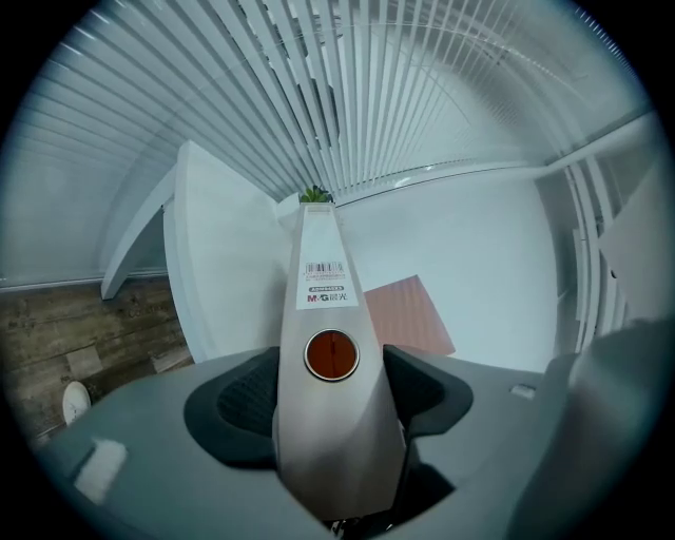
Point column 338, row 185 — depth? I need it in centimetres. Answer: 51.3
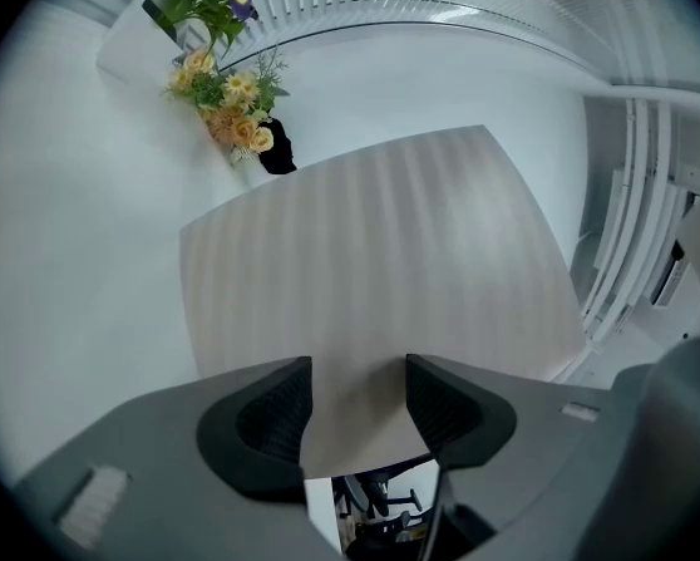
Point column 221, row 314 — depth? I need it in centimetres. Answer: 12.3
